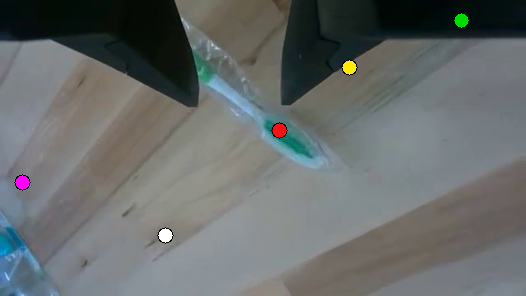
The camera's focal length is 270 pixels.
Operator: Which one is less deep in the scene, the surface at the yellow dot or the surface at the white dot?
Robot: The surface at the yellow dot.
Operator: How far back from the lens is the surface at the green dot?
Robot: It's roughly 34 mm from the lens.
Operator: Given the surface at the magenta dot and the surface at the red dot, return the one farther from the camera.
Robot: The surface at the magenta dot lies farther out.
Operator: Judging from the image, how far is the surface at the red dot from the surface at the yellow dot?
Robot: Just about 41 mm.
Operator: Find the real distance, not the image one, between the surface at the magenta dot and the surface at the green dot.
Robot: It comes to 297 mm.
